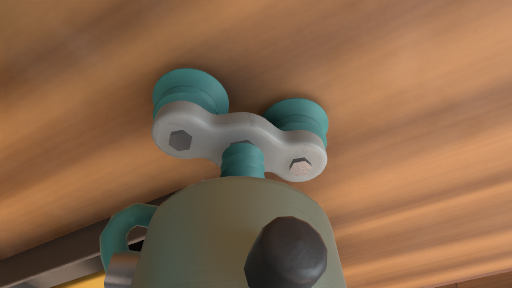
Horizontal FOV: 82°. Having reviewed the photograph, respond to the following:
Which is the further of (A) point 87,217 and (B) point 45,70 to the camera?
(A) point 87,217

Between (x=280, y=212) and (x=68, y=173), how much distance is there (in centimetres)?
14.3

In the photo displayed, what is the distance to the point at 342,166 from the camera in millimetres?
159

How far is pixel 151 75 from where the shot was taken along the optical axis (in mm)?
122

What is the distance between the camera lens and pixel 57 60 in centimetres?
11.8

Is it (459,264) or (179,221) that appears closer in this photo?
(179,221)

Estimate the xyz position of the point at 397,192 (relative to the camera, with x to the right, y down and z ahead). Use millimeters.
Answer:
(84, 29, 173)

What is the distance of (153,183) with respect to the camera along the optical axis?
0.165 metres

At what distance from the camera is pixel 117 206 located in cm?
17.7

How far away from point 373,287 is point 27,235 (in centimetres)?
26.8

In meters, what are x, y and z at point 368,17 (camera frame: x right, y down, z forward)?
(0.042, -0.047, 0.109)

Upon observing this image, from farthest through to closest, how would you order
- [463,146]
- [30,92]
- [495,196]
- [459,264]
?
1. [459,264]
2. [495,196]
3. [463,146]
4. [30,92]

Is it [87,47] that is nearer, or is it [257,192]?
[257,192]

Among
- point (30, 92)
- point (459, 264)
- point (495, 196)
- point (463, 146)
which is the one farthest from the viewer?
point (459, 264)

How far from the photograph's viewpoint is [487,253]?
8.65 inches

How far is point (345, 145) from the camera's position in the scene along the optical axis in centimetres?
14.9

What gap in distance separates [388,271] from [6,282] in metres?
0.270

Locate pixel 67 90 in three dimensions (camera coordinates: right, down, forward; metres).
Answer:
(-0.081, -0.023, 0.126)

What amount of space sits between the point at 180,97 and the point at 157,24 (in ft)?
0.093

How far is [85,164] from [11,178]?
1.77 inches

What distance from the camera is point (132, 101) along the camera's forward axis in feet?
0.428

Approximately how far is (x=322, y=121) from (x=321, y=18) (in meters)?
0.044

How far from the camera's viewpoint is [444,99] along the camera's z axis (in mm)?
132
